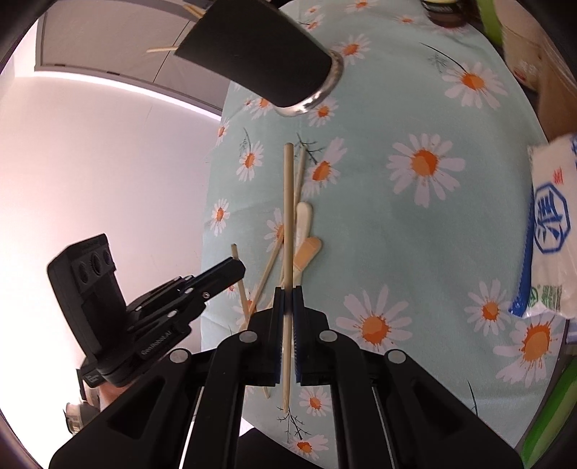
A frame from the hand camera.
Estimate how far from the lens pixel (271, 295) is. 23.7 cm
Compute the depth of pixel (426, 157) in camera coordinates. 13.5 cm
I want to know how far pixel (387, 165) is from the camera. 15.8 cm
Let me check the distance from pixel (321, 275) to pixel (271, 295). 7.2 cm
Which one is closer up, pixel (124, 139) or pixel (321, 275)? Pixel (321, 275)
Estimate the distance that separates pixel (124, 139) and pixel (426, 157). 157.9 cm
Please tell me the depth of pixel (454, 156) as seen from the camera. 11.8 cm
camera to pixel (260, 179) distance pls 27.4 cm
